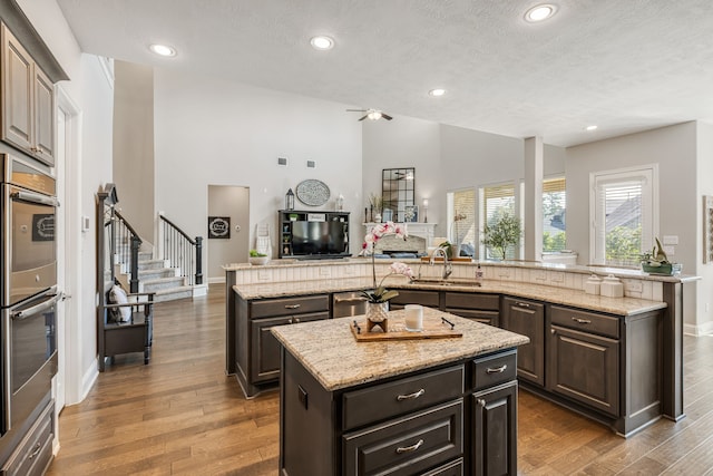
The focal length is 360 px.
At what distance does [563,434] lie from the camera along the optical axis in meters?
2.42

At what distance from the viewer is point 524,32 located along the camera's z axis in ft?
7.93

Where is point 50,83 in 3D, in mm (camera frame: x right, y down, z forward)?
(-1608, -815, 1868)

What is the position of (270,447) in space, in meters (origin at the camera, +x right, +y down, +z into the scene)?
(-0.55, 1.33, 2.25)

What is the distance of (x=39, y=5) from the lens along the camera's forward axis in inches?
76.5

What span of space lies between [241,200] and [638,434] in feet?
30.4

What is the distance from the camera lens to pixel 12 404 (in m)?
1.44

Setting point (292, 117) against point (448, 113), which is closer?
point (448, 113)

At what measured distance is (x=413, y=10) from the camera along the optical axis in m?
2.16

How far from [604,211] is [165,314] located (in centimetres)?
713

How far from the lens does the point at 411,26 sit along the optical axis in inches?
92.2

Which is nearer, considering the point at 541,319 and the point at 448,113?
the point at 541,319

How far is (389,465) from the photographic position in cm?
136

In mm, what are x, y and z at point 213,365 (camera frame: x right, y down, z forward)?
(-1464, 1299, 3633)

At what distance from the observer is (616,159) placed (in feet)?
17.4

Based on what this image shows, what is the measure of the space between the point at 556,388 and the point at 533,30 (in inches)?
103

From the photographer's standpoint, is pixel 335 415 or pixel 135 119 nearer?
pixel 335 415

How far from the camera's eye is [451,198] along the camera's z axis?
920 cm

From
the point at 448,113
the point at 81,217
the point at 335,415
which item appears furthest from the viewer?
the point at 448,113

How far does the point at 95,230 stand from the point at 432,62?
3.32 meters

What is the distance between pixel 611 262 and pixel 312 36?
5.41 metres

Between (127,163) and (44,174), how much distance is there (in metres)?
6.92

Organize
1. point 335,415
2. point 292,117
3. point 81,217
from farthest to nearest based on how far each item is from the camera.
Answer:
point 292,117 > point 81,217 > point 335,415
